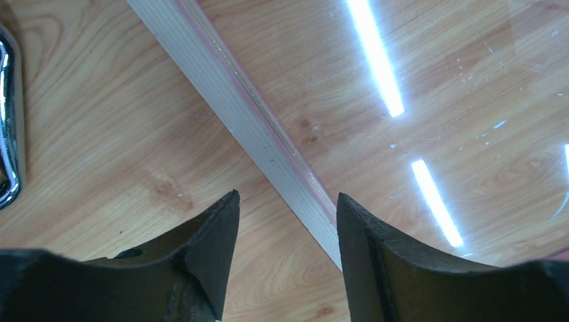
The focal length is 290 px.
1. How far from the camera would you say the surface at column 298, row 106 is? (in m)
About 0.160 metres from the camera.
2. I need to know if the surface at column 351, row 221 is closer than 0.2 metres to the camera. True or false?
true
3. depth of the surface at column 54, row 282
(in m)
It's 0.034 metres away.
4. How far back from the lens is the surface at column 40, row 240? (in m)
I'd say 0.180 metres.
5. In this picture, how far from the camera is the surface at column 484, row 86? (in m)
The depth is 0.168 metres.
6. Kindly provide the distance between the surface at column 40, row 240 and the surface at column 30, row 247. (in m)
My estimate is 0.009 metres.
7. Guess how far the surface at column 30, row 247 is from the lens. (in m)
About 0.182 metres.
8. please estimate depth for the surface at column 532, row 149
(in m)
It's about 0.195 metres away.
